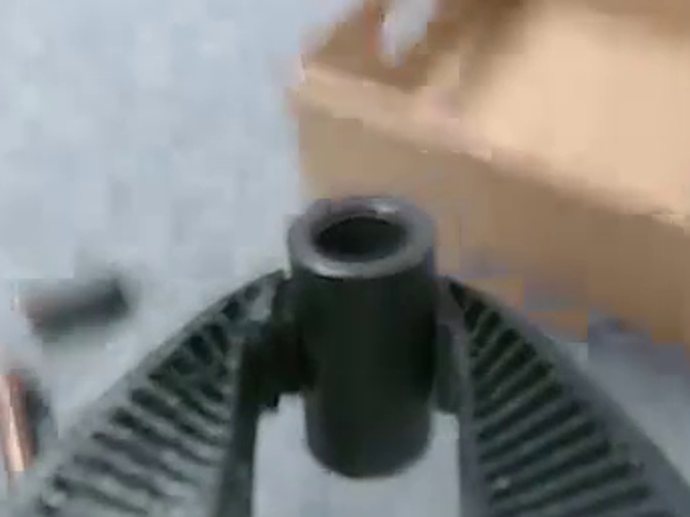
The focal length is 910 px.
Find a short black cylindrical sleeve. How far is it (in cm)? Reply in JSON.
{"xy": [364, 341], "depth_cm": 11.9}
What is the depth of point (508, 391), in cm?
10.3
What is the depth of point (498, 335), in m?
0.113
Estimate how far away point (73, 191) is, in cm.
36.6
